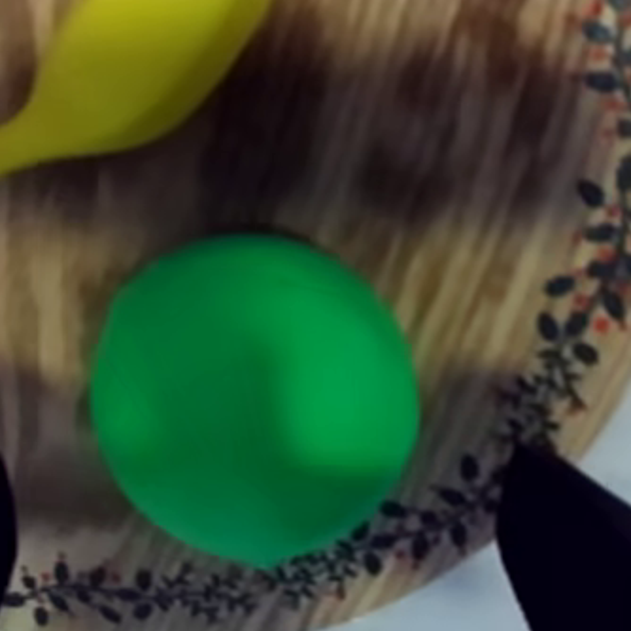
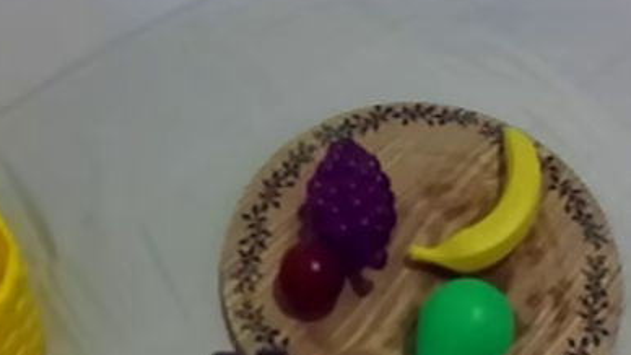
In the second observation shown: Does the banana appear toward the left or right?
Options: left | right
right
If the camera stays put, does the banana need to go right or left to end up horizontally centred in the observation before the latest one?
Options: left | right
right
